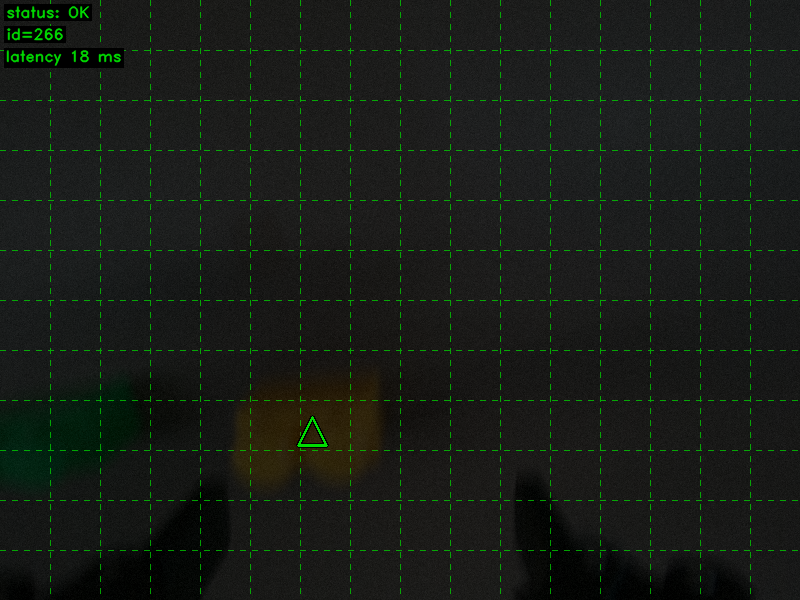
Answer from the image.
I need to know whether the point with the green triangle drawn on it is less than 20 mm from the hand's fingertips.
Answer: No
